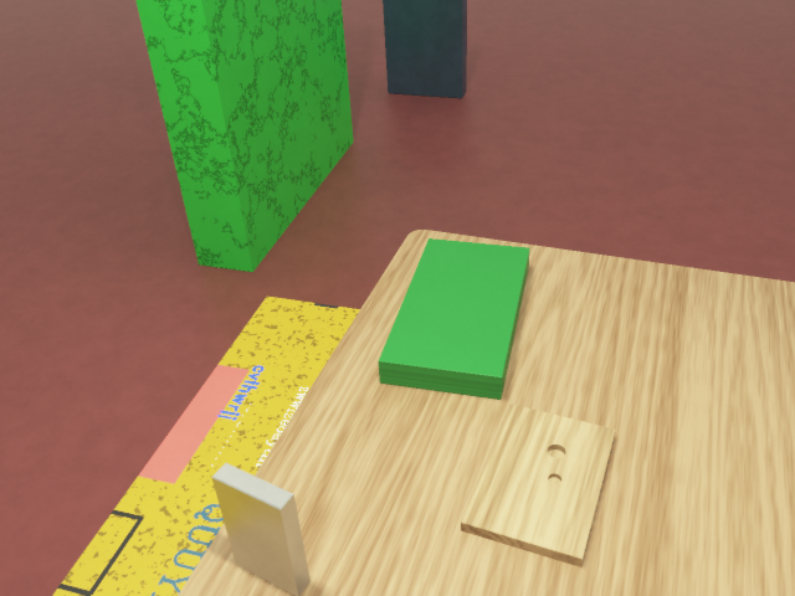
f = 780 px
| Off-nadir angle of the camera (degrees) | 54 |
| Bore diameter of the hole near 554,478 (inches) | 0.4 |
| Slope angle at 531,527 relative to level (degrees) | 0 |
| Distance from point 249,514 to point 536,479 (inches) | 8.2 |
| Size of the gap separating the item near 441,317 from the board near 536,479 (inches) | 0.6 |
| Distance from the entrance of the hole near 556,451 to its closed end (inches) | 0.2 |
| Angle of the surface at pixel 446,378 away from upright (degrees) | 0 |
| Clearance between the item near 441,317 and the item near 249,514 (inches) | 7.3 |
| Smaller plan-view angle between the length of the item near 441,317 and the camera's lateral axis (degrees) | 76 |
